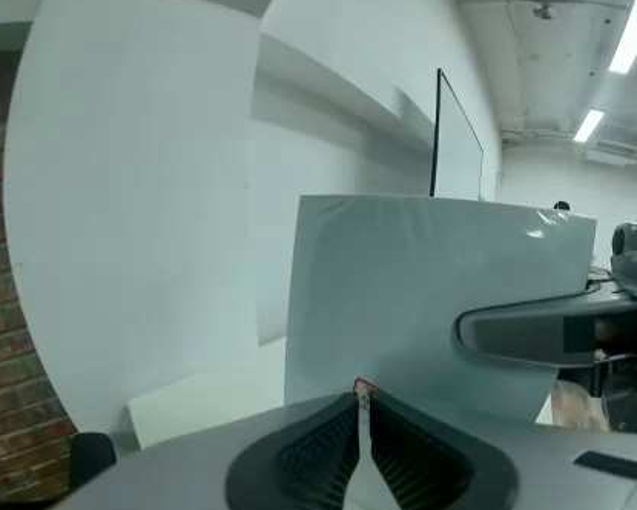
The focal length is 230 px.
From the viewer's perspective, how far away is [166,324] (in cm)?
37.9

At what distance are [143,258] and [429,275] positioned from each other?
0.415 metres

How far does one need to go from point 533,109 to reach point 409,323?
15.402 ft

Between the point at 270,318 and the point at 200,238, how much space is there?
1.449ft

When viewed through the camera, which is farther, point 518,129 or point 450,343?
point 518,129

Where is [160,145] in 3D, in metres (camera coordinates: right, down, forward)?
(-0.258, -0.180, 0.338)

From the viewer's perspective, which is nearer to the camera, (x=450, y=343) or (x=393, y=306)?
(x=450, y=343)

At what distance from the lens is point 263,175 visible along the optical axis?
2.222 ft

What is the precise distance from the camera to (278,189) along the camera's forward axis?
0.724 meters

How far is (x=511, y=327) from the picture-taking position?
0.303 feet

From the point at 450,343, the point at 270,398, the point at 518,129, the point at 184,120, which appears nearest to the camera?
the point at 450,343

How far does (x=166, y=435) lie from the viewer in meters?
0.276

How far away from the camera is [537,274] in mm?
97

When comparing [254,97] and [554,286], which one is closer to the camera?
[554,286]

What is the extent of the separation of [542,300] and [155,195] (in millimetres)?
481

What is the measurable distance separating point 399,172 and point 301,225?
117.8 centimetres

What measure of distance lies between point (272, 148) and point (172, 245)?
43.8 centimetres

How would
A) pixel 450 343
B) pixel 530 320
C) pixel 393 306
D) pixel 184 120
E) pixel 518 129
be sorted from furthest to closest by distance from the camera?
pixel 518 129 → pixel 184 120 → pixel 393 306 → pixel 450 343 → pixel 530 320

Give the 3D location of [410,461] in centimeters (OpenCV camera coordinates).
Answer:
(3.3, 7.8, 6.3)

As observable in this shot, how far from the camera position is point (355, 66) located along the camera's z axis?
63.4 centimetres

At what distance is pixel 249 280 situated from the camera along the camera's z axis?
1.610ft

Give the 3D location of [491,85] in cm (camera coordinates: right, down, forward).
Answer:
(220.8, -240.6, 228.9)

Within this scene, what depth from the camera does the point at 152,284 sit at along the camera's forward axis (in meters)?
0.360
